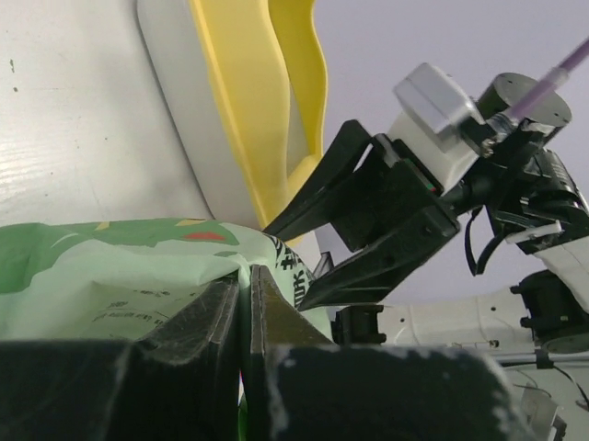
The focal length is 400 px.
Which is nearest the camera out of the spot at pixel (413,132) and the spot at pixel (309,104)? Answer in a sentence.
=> Out of the spot at pixel (413,132) and the spot at pixel (309,104), closest to the camera is the spot at pixel (413,132).
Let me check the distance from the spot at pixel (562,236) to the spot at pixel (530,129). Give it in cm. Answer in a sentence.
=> The distance of the spot at pixel (562,236) from the spot at pixel (530,129) is about 11.3 centimeters.
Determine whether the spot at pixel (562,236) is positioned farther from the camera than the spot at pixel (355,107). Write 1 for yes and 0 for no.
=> 0
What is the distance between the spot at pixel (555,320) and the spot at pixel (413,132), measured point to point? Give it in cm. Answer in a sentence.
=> The spot at pixel (413,132) lies at a distance from the spot at pixel (555,320) of about 34.7 centimeters.
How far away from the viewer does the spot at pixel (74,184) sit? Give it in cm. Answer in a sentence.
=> In this image, the depth of the spot at pixel (74,184) is roughly 30.9 centimeters.
